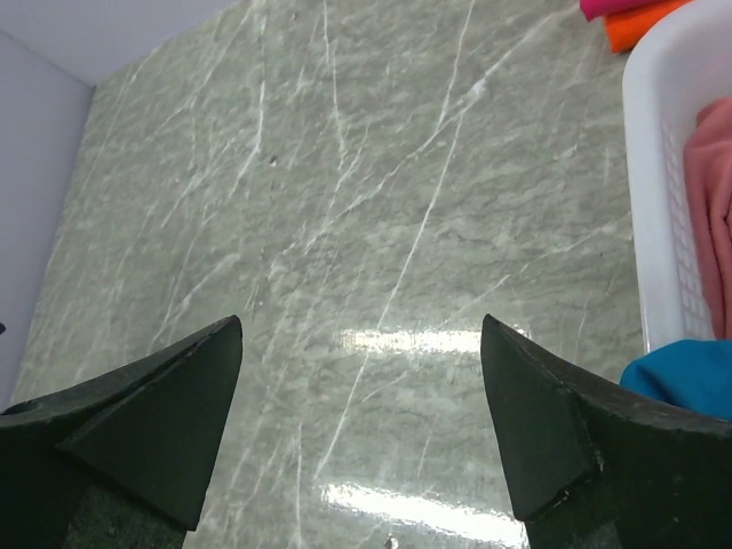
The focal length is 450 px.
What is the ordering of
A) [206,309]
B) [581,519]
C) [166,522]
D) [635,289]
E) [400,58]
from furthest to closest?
[206,309], [400,58], [635,289], [166,522], [581,519]

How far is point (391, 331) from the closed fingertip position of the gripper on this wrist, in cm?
21.7

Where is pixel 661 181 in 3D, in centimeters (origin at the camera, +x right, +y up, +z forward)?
(12.6, 4.0, 19.5)

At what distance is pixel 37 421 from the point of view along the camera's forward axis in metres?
0.064

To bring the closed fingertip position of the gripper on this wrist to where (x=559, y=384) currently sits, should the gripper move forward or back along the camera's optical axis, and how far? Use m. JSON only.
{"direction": "back", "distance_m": 0.061}

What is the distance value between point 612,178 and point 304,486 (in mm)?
332

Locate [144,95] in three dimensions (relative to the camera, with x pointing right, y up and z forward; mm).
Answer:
(-368, 282, 711)

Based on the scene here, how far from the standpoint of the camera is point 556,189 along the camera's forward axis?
0.323 metres

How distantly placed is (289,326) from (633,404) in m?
0.367

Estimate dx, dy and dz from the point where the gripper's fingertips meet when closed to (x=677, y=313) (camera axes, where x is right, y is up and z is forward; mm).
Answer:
(126, 2, 29)

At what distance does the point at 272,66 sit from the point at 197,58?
0.594ft

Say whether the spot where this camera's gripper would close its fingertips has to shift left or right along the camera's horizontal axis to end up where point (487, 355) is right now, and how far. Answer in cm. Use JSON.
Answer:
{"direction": "right", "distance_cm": 4.0}

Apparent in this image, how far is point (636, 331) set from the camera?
274mm

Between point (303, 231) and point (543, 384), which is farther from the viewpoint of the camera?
point (303, 231)

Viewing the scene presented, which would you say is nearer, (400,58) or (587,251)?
(587,251)

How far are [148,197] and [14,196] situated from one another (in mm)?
318

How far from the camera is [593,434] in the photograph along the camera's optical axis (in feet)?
0.235

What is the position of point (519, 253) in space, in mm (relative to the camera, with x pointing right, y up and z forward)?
(105, 14, 325)

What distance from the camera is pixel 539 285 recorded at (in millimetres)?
312

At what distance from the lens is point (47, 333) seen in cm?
67.6

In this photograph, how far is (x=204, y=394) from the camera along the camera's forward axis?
116 mm

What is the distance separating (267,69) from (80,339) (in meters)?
0.446

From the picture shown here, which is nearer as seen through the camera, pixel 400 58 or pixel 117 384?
pixel 117 384

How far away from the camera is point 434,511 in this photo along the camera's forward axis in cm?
30.9

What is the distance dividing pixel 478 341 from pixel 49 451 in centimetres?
28.9

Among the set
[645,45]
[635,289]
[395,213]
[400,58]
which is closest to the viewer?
[645,45]

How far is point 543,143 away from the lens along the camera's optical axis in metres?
0.338
